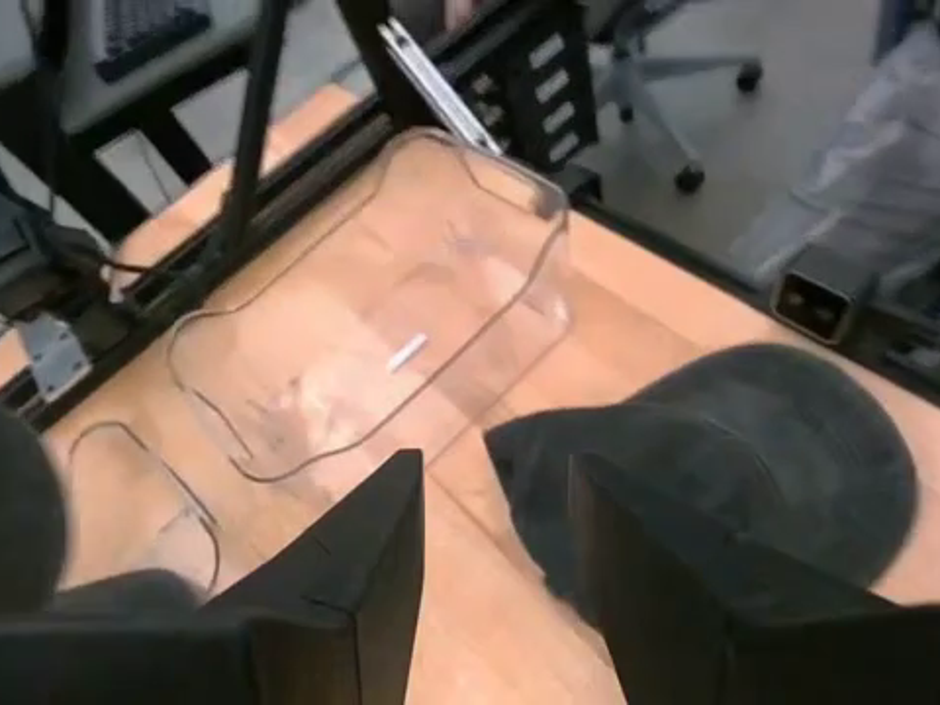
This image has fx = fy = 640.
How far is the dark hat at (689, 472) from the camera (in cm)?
33.3
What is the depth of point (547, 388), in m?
0.44
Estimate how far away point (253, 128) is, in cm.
55.1
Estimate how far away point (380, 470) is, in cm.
9.7
